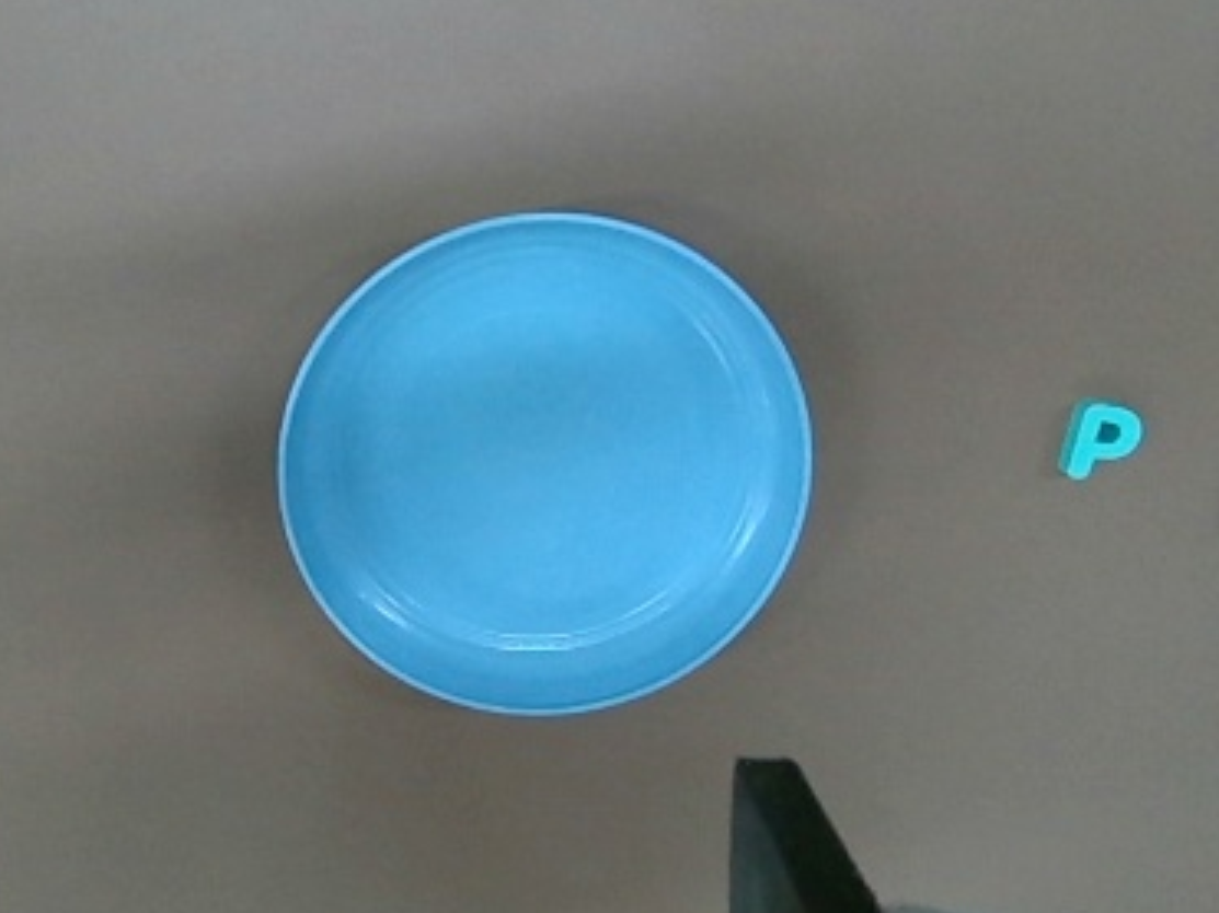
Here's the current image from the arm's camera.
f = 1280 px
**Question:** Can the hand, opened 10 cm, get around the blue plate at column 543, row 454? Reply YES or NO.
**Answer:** NO

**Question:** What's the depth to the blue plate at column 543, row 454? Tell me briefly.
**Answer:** The camera sees the blue plate at column 543, row 454 at a depth of 49.2 cm.

